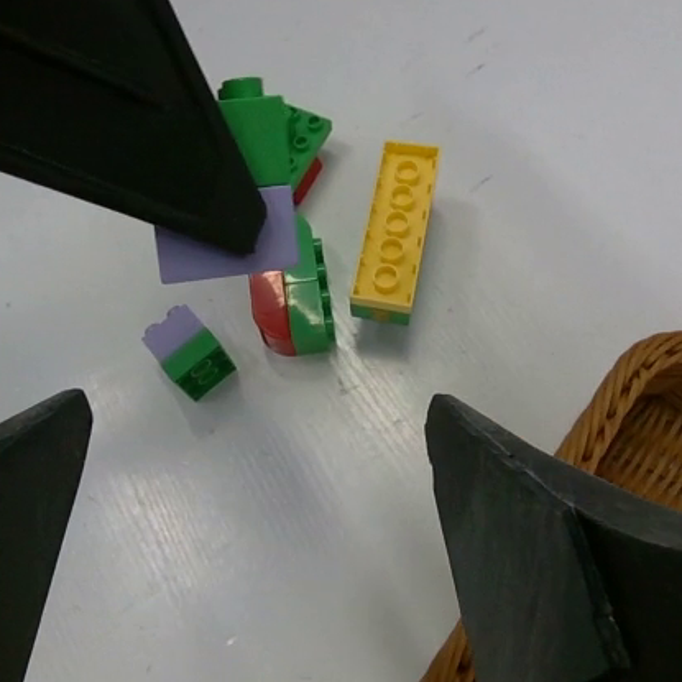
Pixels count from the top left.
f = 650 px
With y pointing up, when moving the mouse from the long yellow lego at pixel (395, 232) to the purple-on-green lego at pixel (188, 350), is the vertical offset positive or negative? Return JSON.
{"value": "negative"}
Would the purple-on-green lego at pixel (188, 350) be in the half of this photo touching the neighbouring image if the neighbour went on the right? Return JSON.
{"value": "no"}
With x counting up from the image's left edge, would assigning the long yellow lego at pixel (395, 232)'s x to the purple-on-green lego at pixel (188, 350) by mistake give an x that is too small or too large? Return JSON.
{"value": "too large"}
